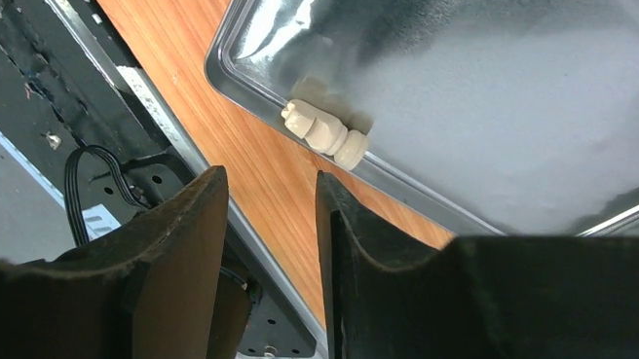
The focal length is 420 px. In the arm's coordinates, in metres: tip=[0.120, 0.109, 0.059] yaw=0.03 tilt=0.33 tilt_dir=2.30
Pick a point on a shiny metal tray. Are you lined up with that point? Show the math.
Shiny metal tray: pixel (495, 43)
Going straight down, the gripper lands at: (290, 123)
Gap right in the picture ≈ 0.073 m
Gap up in the picture ≈ 0.037 m
Picture right, in the arm's axes = (cos(yaw), sin(yaw)) = (cos(0.03), sin(0.03)) = (1.000, 0.030)
Picture up, in the arm's axes = (-sin(yaw), cos(yaw)) = (-0.030, 1.000)
Move = gap right * picture right + gap up * picture up = 0.073 * (1.000, 0.030) + 0.037 * (-0.030, 1.000) = (0.072, 0.039) m
Goal = tip + move = (0.120, 0.109) + (0.072, 0.039) = (0.192, 0.148) m
Length of the move = sqrt(0.072^2 + 0.039^2) = 0.082 m
Lined up (within 0.02 m)? 0.082 >= 0.02, so no
